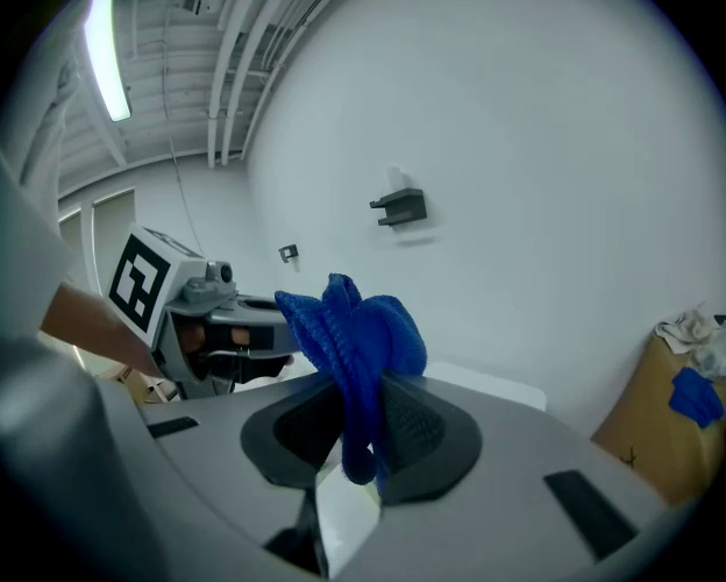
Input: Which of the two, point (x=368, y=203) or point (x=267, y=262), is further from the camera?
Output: Point (x=267, y=262)
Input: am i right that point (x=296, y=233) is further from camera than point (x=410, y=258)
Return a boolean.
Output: True
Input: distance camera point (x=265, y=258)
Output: Approximately 2.19 m
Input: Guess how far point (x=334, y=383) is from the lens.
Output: Approximately 0.09 m
